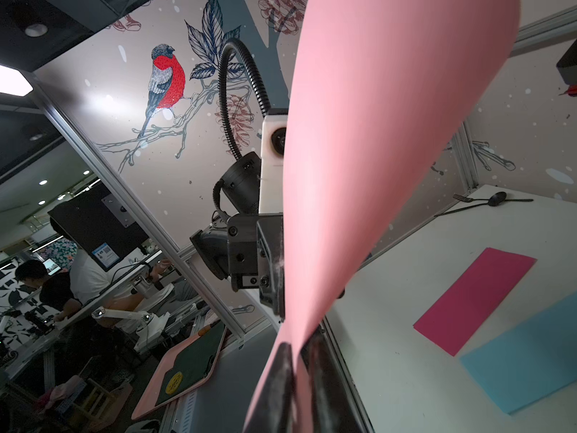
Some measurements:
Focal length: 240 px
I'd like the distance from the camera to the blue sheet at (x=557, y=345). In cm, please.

Close to 40.9 cm.

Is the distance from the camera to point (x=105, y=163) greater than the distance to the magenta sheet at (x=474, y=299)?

yes

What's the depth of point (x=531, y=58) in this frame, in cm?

Maybe 55.7 cm.

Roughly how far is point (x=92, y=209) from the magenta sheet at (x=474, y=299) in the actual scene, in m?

~1.116 m

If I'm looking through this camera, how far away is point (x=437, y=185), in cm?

Point (x=437, y=185) sits about 89.9 cm away.

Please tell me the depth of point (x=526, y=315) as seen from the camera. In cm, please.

46.8 cm or so.

